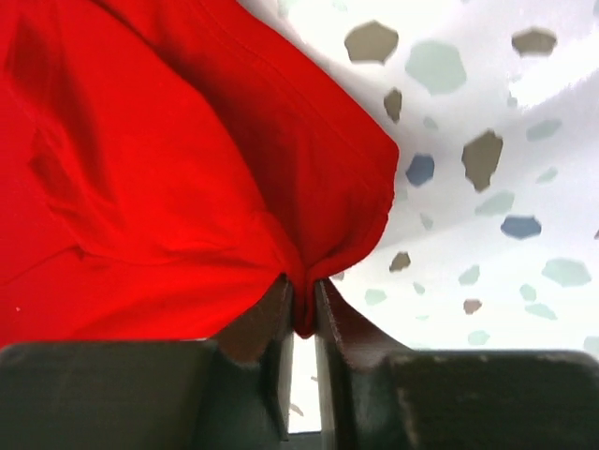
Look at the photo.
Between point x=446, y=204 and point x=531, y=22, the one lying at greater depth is point x=446, y=204.
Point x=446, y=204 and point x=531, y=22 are 76mm apart.
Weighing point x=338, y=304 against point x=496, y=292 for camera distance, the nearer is point x=338, y=304.
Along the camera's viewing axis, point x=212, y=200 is 195mm out.
